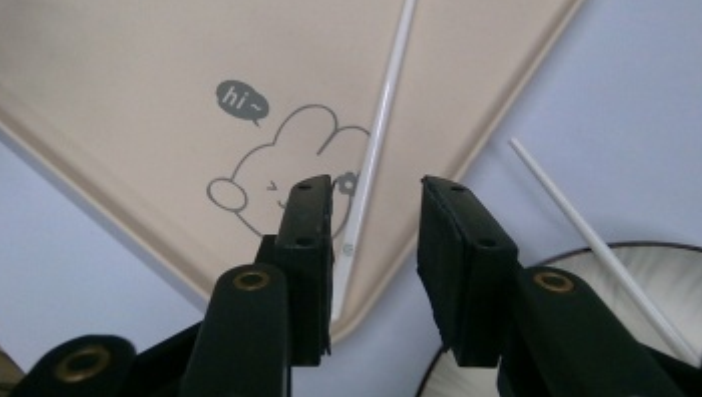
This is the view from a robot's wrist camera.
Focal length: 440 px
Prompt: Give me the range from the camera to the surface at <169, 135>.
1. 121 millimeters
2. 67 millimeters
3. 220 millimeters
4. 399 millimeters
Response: 3. 220 millimeters

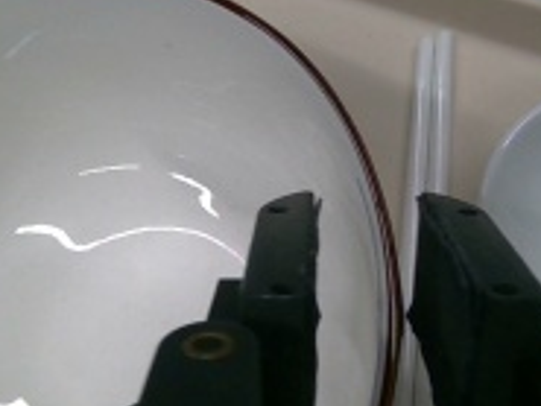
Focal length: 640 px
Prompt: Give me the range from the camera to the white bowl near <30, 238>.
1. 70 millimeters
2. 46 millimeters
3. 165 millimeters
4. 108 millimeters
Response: 3. 165 millimeters

